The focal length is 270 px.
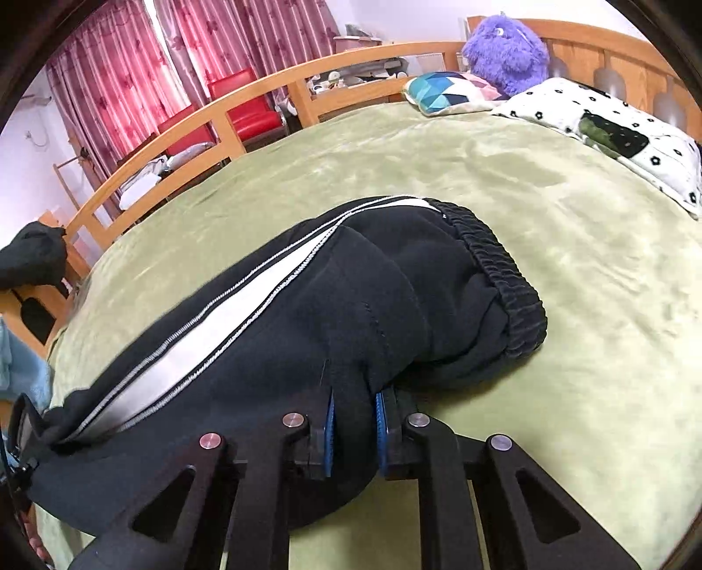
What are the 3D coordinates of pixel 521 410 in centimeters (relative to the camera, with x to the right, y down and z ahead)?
(11.4, 7.7, 15.0)

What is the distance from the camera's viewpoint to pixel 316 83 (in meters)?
1.28

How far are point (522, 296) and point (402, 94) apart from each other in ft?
3.29

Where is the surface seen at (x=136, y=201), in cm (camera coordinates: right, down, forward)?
(-79.6, -35.5, 69.6)

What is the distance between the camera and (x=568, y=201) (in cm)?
26.6

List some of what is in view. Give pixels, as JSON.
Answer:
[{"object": "elastic waistband", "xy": [505, 272]}, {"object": "pants", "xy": [395, 298]}]

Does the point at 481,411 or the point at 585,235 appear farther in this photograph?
the point at 585,235

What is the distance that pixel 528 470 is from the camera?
0.165ft

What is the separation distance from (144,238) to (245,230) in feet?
1.65

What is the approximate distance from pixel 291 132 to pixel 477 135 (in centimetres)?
128.5

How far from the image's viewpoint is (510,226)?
0.26 metres

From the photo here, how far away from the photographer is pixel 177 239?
20.44 inches

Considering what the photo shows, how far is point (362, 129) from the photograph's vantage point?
0.64 meters

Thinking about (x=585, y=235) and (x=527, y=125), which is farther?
(x=527, y=125)

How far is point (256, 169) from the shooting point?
25.10 inches

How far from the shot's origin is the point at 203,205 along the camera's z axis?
1.944ft

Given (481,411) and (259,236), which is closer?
(481,411)

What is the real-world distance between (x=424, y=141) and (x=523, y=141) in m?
0.22
